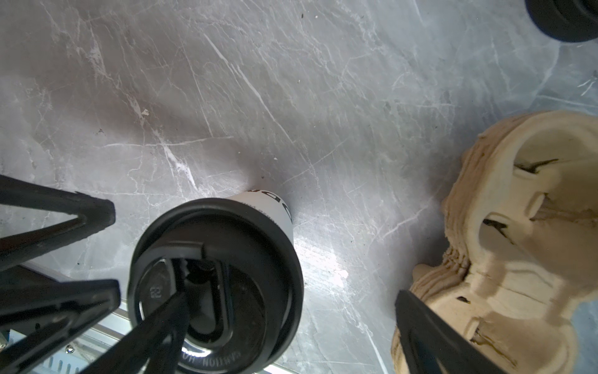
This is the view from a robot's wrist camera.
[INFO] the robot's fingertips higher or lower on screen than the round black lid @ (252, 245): Lower.
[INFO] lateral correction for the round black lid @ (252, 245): Left.
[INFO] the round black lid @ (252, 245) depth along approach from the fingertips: 0.009m.
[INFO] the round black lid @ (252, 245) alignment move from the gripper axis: 0.019m to the left / 0.023m up.
